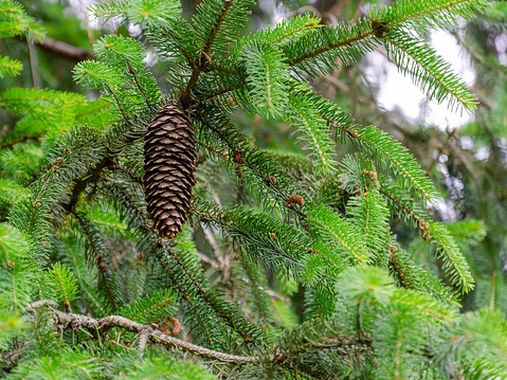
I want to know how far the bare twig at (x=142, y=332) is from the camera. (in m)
0.879 m

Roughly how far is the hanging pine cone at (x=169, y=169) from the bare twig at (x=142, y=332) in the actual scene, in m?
0.153 m

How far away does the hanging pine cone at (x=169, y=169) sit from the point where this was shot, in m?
0.936 m

